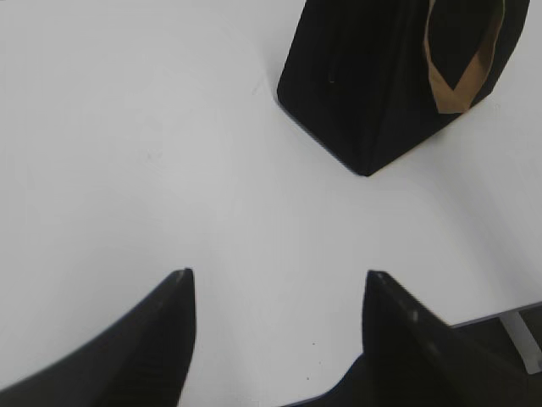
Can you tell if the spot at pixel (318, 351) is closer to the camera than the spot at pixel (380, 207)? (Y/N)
Y.

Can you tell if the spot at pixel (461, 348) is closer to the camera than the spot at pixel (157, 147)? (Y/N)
Y.

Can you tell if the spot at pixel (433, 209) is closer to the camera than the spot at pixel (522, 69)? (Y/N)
Y.

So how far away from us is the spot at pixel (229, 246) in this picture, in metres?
It's 0.382 meters away.

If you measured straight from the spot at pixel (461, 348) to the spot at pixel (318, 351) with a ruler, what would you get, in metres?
Roughly 0.272 meters.

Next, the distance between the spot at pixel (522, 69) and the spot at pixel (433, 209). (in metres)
Best guess: 0.294 meters.

